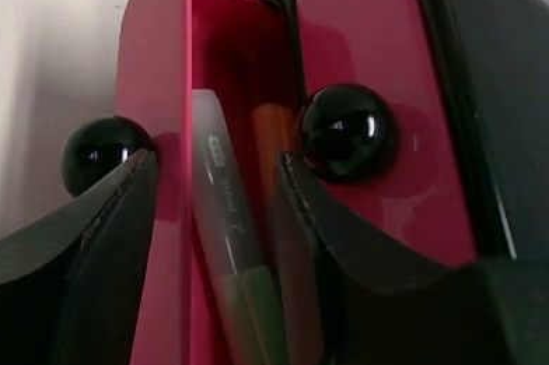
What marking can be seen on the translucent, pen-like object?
It has small, blurry printed lettering along its side.
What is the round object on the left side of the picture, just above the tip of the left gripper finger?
A shiny black ball-shaped knob
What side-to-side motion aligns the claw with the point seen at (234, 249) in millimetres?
5 right
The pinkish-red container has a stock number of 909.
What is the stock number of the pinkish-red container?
The stock number of the pinkish-red container is 909.
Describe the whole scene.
Two dark gripper fingers reach toward a pinkish-red container with a narrow opening. Inside the opening are a translucent pen-like item with a green section and an orange-brown item. A glossy black ball-shaped knob sits on each side of the opening.
